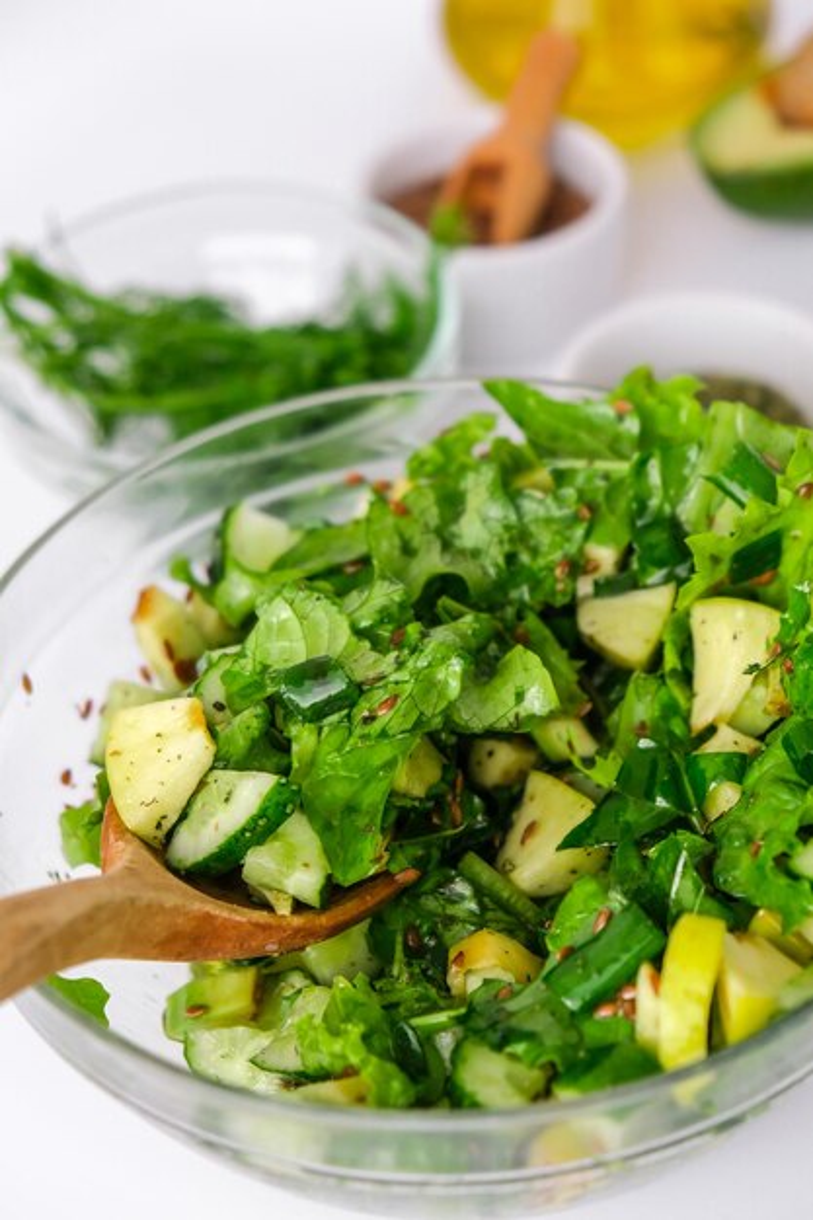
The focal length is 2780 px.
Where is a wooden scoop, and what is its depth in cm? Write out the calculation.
Location: (515, 149)
Opposite edges: (482, 236), (562, 32)
Span in pixels = sqrt((562 - 482)**2 + (236 - 32)**2) = 219 px
True span ~ 7.1 cm
Distance = focal length * true span / span in pixels = 2780 * 7.1 / 219 = 90.1 cm
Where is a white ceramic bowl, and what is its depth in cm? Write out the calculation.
Location: (535, 267)
Opposite edges: (464, 121), (570, 336)
Span in pixels = sqrt((570 - 464)**2 + (336 - 121)**2) = 240 px
True span ~ 7.5 cm
Distance = focal length * true span / span in pixels = 2780 * 7.5 / 240 = 86.9 cm
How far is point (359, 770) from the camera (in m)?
0.604
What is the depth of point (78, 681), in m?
0.697
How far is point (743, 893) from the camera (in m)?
0.590
